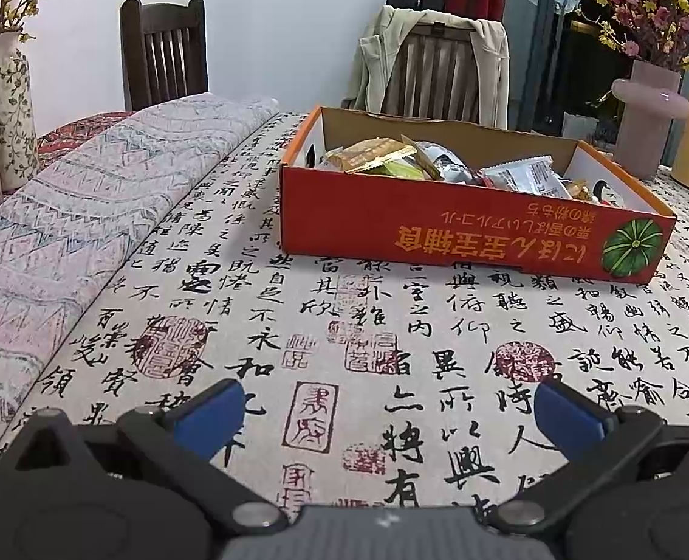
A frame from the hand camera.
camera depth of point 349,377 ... 24.3 cm.
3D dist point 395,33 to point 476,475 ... 143.8 cm.
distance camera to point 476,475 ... 19.1 cm.
